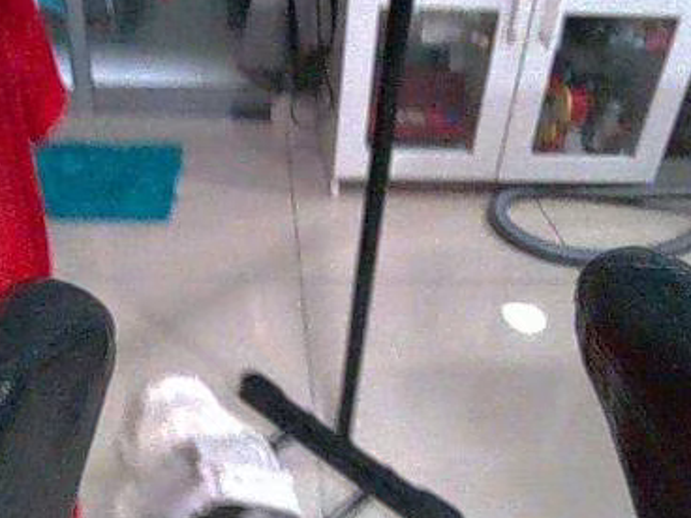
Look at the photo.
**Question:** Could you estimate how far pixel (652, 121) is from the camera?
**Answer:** 1.58 m

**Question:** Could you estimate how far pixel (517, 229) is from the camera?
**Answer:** 1.50 m

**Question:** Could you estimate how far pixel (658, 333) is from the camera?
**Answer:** 0.09 m

